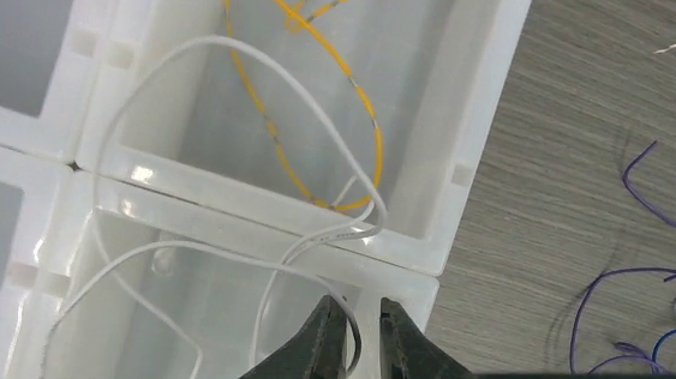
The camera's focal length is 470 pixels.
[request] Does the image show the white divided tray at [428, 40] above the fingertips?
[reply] Yes.
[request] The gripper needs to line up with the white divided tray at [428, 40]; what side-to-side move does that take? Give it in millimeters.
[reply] 32 millimeters right.
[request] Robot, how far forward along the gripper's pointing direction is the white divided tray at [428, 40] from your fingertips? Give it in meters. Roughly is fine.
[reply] Roughly 0.14 meters.
